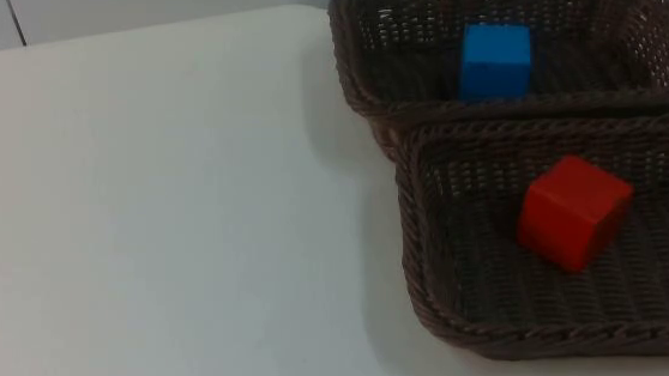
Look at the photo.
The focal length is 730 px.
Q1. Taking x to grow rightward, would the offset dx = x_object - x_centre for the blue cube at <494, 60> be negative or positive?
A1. positive

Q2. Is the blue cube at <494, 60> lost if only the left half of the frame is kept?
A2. yes

